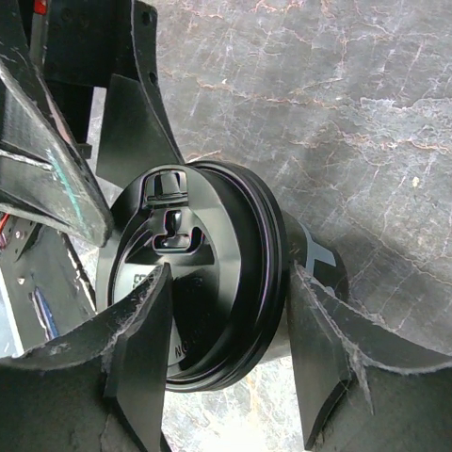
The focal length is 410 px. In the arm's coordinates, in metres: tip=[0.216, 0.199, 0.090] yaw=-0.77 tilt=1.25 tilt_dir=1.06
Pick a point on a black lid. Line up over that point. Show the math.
Black lid: at (195, 225)
Where the gripper would land: (231, 273)
Offset right in the image ≈ -0.002 m
Offset up in the image ≈ 0.015 m
Image right, in the arm's axes = (cos(yaw), sin(yaw)) = (cos(-0.77), sin(-0.77)) = (0.718, -0.696)
Image up, in the arm's axes = (-sin(yaw), cos(yaw)) = (0.696, 0.718)
Move = offset right × image right + offset up × image up = -0.002 × (0.718, -0.696) + 0.015 × (0.696, 0.718) = (0.009, 0.012) m
Target = tip + move = (0.216, 0.199) + (0.009, 0.012) = (0.225, 0.211) m
Distance to move = √(0.009² + 0.012²) = 0.015 m
Lined up before the move (within 0.02 m)? 0.015 < 0.02, so yes
